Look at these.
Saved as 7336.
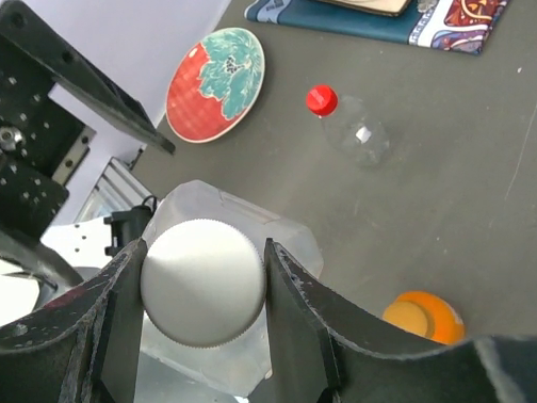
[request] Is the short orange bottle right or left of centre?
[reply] right
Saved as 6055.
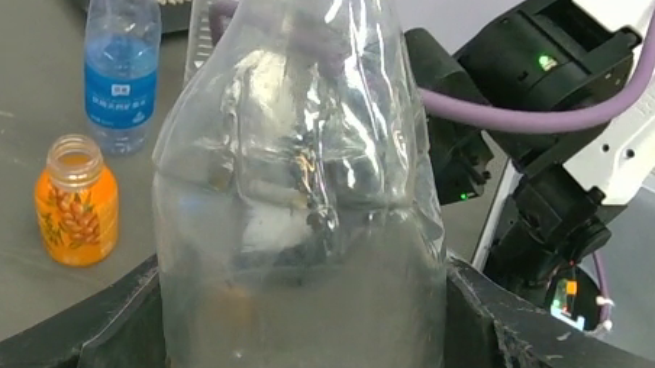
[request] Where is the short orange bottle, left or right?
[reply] left
